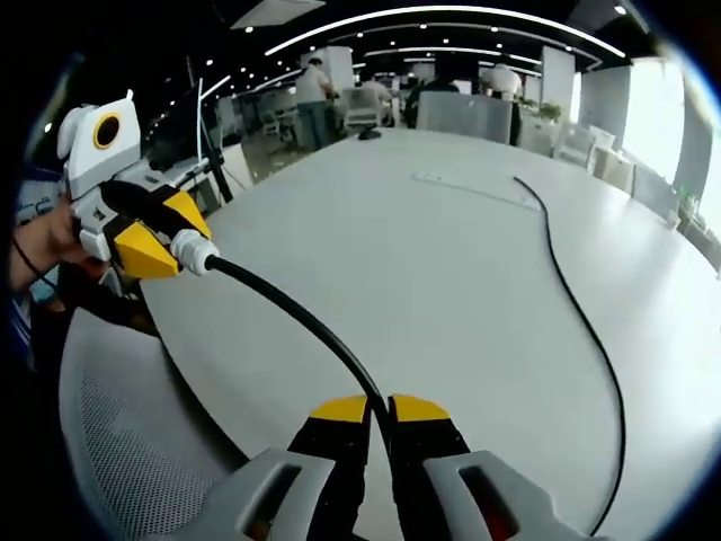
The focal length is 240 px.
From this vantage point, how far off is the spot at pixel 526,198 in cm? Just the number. 43.2
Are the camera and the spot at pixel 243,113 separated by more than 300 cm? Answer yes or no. yes
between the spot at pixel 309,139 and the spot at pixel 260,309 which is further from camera spot at pixel 309,139
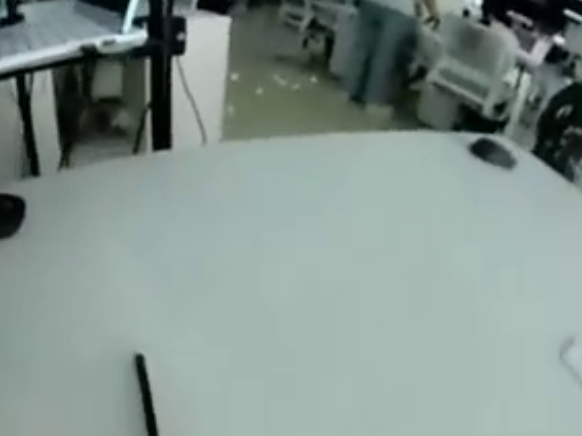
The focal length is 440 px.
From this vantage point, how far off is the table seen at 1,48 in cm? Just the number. 41.2
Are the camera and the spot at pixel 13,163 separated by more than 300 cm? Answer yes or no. no
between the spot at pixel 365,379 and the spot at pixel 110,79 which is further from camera spot at pixel 110,79
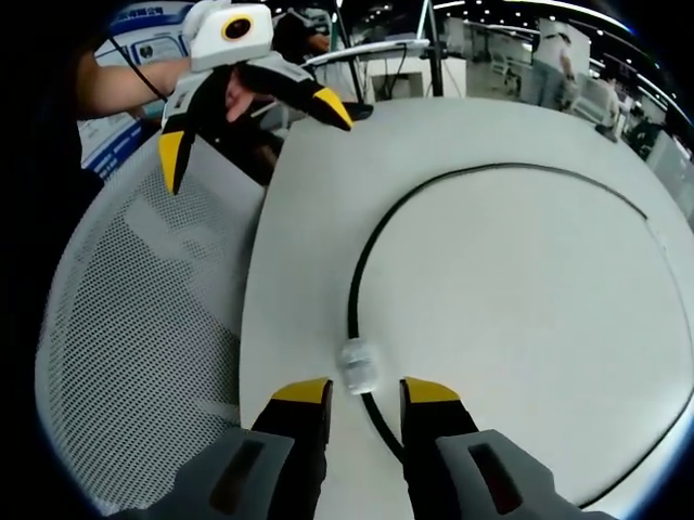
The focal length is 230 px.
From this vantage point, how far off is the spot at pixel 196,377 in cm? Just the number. 14.6
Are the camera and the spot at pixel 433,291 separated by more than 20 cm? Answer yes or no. no
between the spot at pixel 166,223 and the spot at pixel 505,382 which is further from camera spot at pixel 166,223
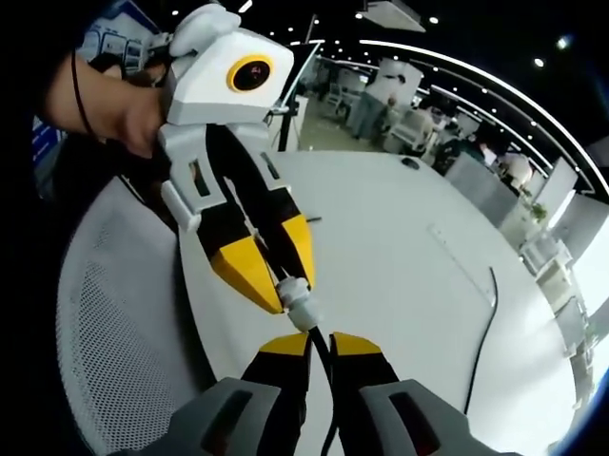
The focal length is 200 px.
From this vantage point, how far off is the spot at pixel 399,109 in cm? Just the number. 267.5
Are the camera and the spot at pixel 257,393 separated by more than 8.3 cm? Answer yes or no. no
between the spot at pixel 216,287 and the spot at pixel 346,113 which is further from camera spot at pixel 346,113
